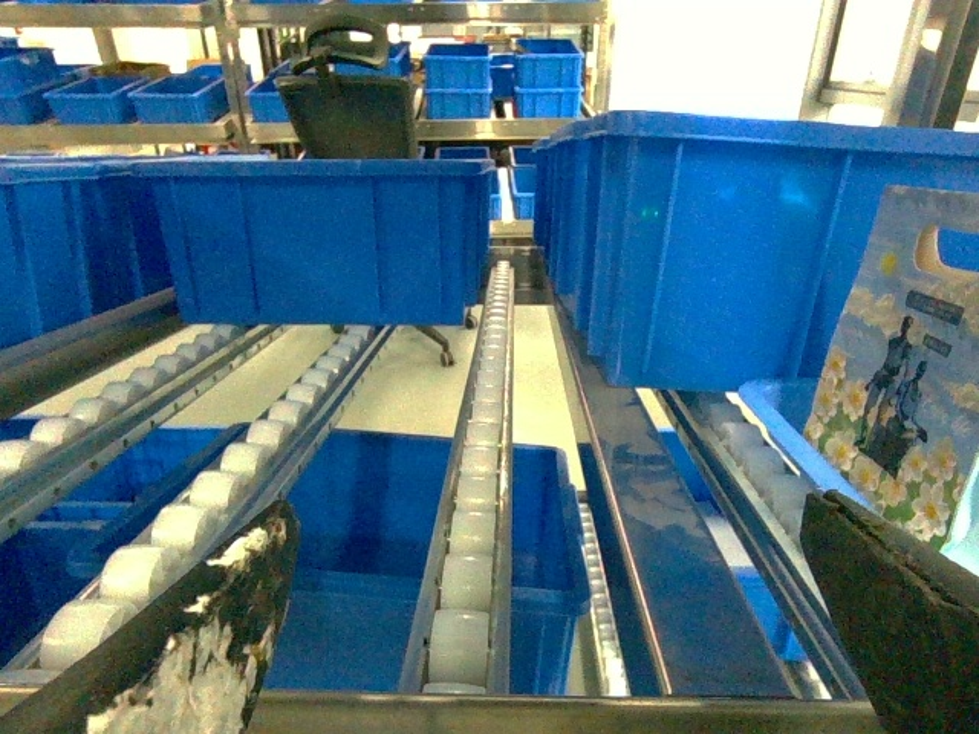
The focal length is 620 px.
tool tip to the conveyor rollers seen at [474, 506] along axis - 0.180 m
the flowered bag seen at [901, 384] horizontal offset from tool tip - right by 0.173 m
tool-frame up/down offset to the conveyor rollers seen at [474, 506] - down by 0.160 m
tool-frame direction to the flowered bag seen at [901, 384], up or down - down
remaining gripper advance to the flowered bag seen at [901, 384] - 0.165 m
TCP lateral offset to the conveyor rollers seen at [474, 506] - left by 0.024 m
